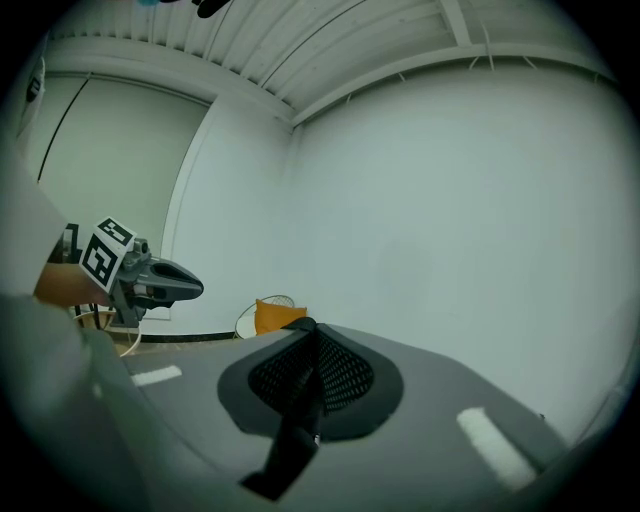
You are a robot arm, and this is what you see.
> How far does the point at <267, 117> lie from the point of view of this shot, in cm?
161.1cm.
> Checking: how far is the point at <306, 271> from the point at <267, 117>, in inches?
84.7in.
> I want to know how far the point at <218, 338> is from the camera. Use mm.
1643mm.
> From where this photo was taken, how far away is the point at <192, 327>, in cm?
142.7cm.
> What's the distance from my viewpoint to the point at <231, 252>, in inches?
66.1in.
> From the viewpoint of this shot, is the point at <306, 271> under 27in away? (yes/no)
No.
